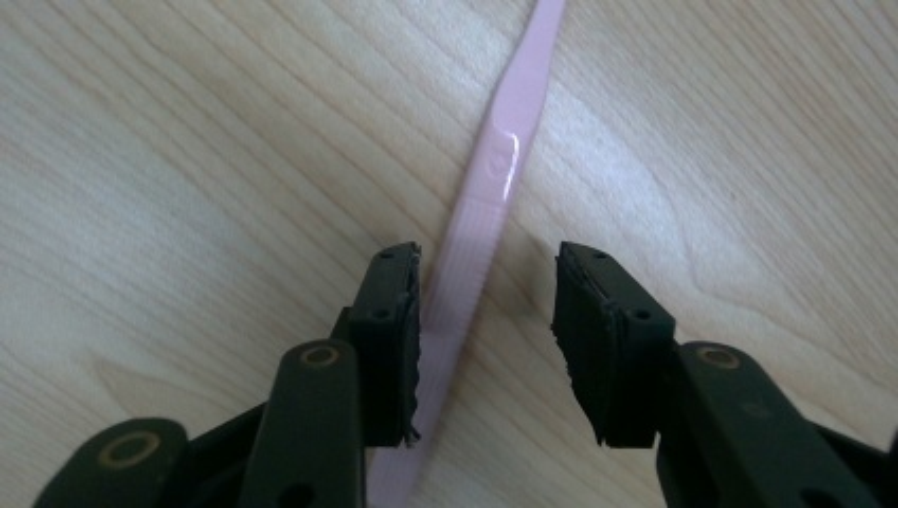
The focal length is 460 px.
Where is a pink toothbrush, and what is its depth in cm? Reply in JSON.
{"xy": [515, 109], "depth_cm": 11.3}
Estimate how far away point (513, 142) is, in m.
0.114
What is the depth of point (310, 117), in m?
0.113
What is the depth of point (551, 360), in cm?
12.3
